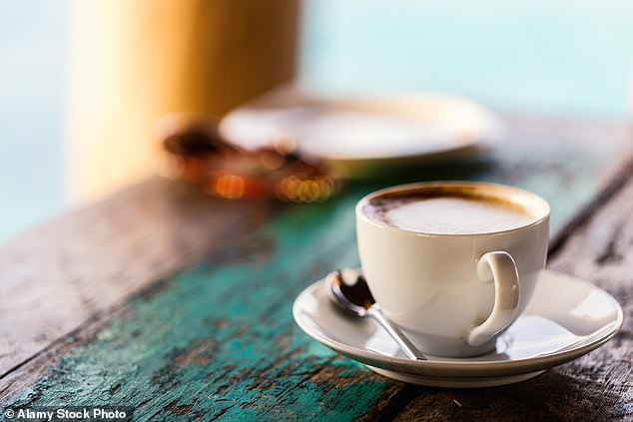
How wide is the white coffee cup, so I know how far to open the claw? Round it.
about 8 centimeters
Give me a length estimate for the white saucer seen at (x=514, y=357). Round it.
about 15 centimeters
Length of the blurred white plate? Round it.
about 23 centimeters
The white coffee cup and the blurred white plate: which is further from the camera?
the blurred white plate
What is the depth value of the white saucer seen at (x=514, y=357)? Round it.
about 63 centimeters
